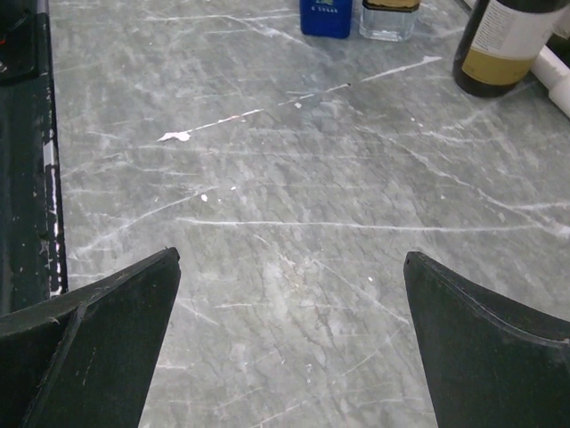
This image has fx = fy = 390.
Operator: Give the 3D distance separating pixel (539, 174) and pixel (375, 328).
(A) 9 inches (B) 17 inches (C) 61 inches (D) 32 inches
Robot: (A)
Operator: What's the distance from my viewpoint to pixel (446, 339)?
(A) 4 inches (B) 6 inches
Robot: (A)
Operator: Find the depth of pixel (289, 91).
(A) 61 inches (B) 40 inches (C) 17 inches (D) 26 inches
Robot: (C)
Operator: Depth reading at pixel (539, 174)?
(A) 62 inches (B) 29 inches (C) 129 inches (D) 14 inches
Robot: (D)
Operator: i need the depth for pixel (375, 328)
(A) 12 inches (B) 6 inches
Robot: (A)
